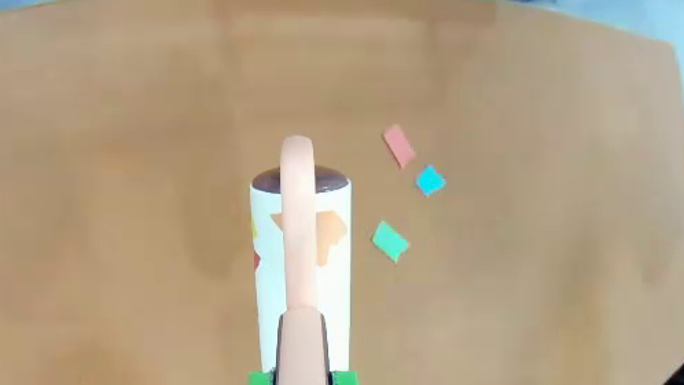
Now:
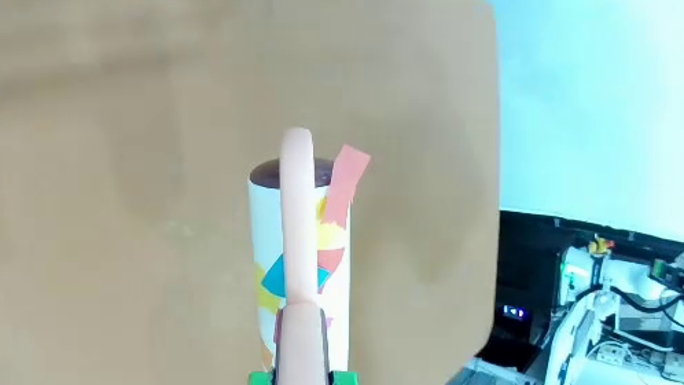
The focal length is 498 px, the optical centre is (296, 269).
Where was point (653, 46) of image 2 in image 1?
out of view
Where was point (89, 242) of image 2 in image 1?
[440, 214]
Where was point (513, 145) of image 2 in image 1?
out of view
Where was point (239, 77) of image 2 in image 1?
[524, 105]
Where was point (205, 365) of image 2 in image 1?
[502, 324]
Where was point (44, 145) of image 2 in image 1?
[414, 139]
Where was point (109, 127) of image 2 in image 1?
[452, 132]
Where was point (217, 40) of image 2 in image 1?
[509, 77]
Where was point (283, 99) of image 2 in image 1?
[551, 123]
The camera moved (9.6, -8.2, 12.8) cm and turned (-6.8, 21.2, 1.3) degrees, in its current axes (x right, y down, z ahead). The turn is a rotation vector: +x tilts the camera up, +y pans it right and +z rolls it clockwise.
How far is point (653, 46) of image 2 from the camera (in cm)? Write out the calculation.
Match in image 1: out of view, so can't triangulate
Estimated depth ≈ 97.4 cm
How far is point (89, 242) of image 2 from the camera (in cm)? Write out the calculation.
Match in image 1: (440, 214)
Lens distortion: too large to triangulate
Estimated depth ≈ 29.7 cm
